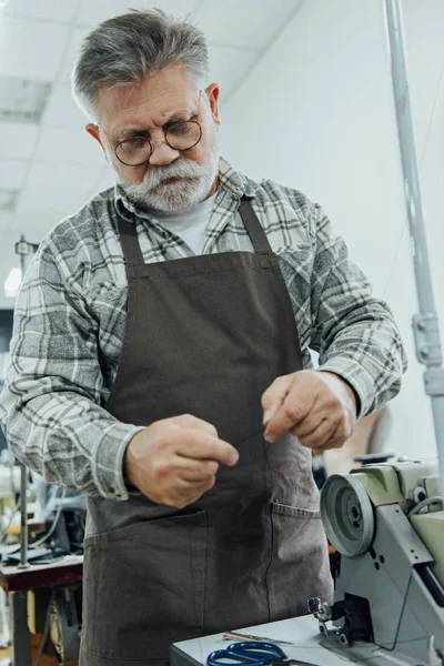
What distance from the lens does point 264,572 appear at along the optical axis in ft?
3.64

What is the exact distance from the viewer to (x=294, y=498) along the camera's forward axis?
116 centimetres

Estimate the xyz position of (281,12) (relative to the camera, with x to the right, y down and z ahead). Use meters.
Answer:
(0.29, -1.59, 3.33)

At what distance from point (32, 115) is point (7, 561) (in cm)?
297

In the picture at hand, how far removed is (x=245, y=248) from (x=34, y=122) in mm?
3610

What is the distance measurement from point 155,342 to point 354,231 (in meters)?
1.87

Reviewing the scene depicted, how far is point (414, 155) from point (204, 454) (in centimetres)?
42

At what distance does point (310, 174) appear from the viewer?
321 cm

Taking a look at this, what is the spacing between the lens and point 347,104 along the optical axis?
2834mm

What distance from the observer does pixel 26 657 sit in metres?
2.25

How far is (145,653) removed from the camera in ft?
3.47

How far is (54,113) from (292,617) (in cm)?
386

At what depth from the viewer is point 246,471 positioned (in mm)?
1108

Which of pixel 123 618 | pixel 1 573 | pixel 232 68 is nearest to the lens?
pixel 123 618

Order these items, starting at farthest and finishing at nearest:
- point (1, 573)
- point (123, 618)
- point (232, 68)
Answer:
point (232, 68), point (1, 573), point (123, 618)

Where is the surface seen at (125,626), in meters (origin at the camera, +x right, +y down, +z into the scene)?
(-0.15, 0.47, 1.07)

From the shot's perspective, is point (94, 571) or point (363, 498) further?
point (94, 571)

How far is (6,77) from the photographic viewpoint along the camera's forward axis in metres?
3.76

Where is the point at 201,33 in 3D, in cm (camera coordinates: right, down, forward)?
(-4, -56, 125)

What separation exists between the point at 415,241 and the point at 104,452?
473 millimetres

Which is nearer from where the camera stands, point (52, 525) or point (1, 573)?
point (1, 573)

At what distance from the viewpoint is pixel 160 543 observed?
108 centimetres
